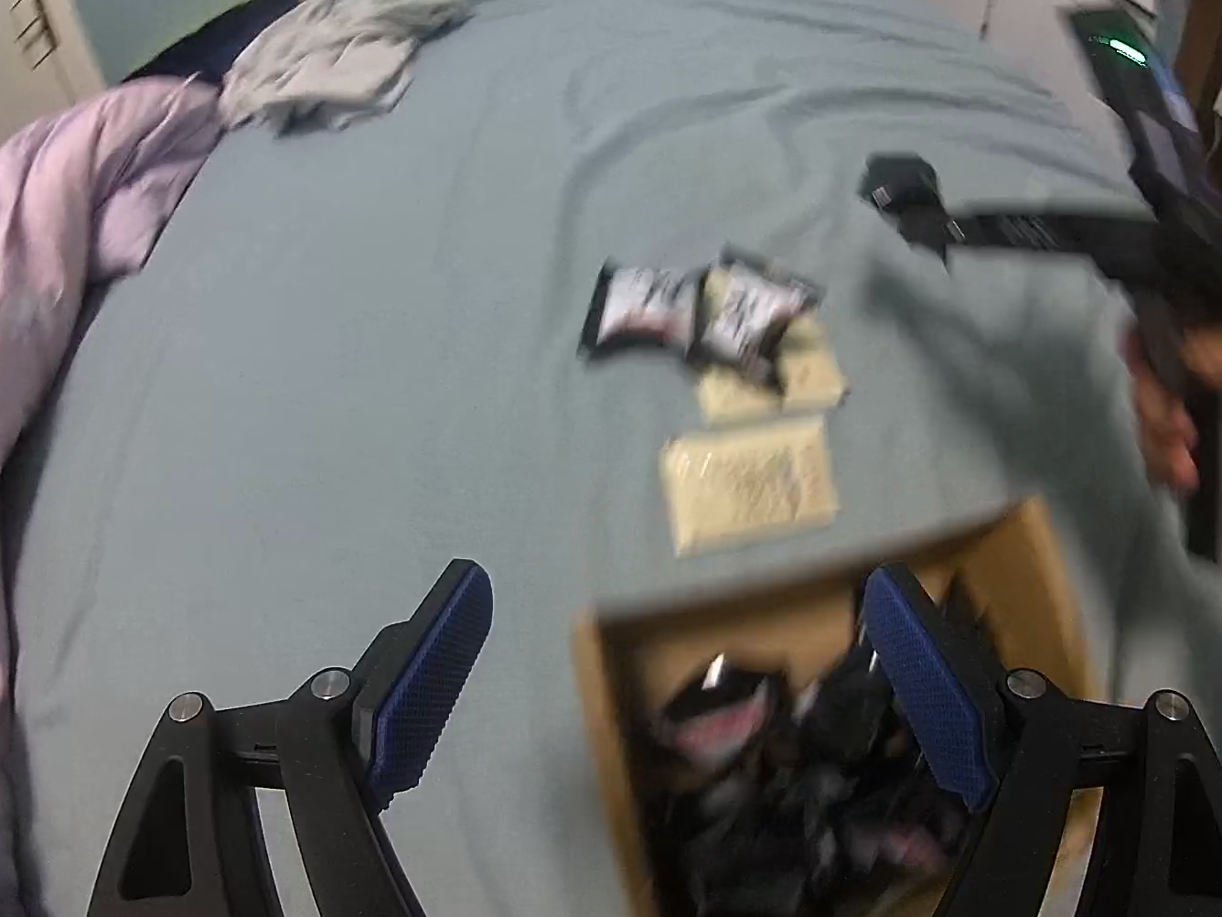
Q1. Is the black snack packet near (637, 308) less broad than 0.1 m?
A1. Yes

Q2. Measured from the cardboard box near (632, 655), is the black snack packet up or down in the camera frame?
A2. Up

